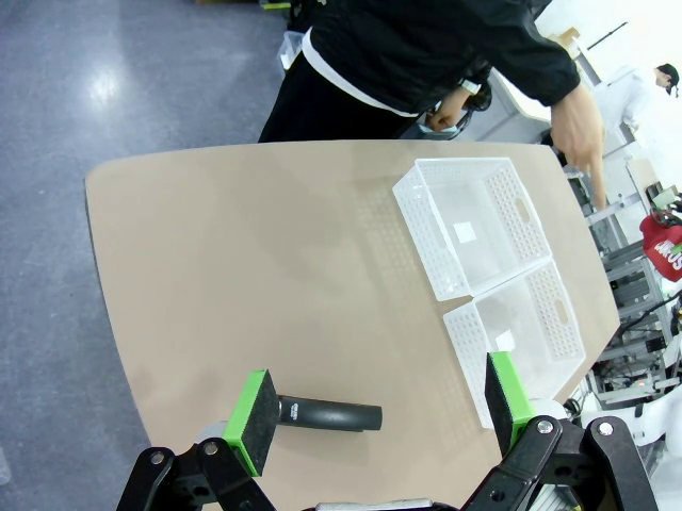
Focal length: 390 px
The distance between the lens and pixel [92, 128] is 47.6 inches.
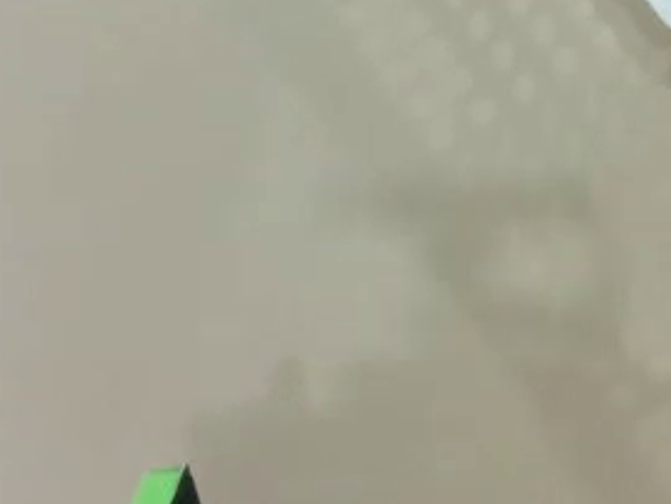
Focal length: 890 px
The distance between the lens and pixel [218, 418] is 11.1 inches.
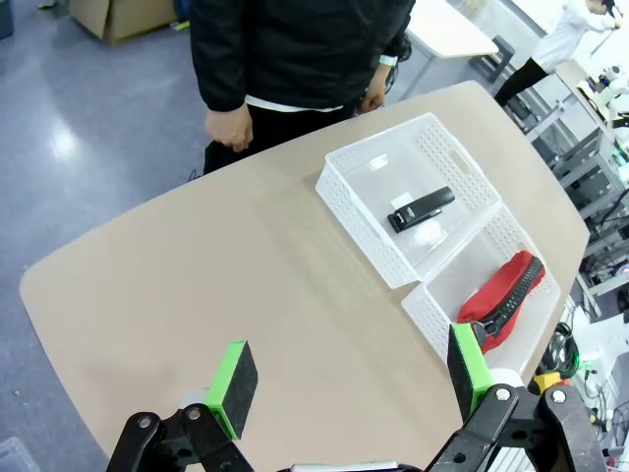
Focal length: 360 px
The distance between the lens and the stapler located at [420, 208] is 21.6 inches.
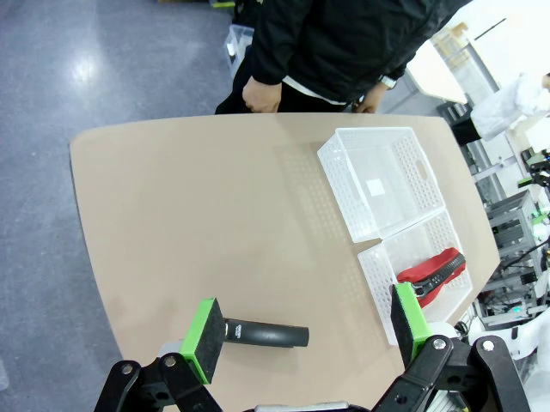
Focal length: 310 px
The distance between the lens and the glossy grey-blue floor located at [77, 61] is 49.9 inches.
